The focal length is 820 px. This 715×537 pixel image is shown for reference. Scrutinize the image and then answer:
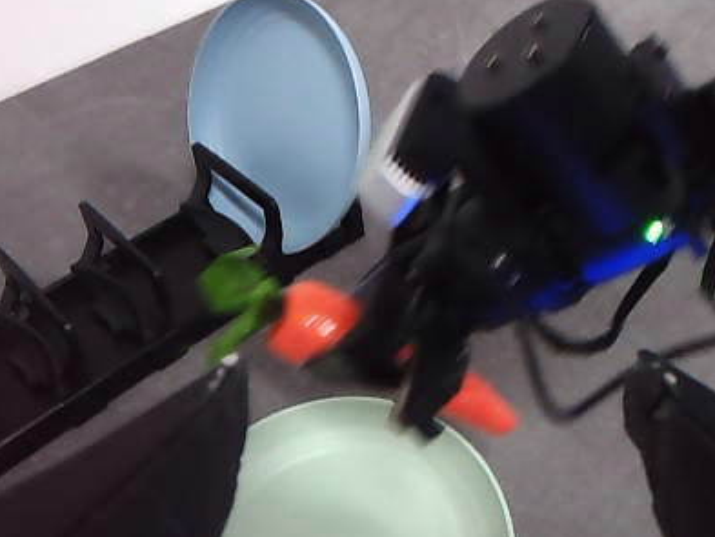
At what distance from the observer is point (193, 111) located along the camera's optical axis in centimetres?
68.4

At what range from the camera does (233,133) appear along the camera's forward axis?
0.678m

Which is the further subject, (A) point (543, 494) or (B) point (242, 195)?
(B) point (242, 195)

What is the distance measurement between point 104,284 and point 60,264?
7.5 cm

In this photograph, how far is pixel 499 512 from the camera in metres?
0.470

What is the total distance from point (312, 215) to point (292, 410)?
15.7cm

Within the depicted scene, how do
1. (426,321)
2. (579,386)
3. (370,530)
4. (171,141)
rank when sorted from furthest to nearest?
1. (171,141)
2. (579,386)
3. (370,530)
4. (426,321)

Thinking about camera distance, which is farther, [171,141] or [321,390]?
[171,141]

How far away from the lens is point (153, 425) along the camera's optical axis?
4.30 inches

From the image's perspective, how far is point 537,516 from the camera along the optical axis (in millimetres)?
503

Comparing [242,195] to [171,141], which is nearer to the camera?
[242,195]

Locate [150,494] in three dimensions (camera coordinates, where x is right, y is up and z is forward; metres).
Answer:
(-0.023, -0.026, 0.100)

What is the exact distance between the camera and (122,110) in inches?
32.70

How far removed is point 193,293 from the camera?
2.080 ft

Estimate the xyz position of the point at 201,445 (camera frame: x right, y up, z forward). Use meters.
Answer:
(-0.020, -0.023, 0.113)

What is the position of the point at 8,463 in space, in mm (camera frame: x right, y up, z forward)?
(-219, -122, 559)

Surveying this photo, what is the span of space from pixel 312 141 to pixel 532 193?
322mm

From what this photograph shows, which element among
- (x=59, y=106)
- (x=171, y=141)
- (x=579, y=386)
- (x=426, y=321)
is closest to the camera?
(x=426, y=321)

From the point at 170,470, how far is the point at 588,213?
9.60 inches

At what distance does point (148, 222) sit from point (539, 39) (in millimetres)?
482

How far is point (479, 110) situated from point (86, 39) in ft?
2.277

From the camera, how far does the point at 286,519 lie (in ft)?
1.693

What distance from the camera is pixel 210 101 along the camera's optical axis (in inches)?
26.84
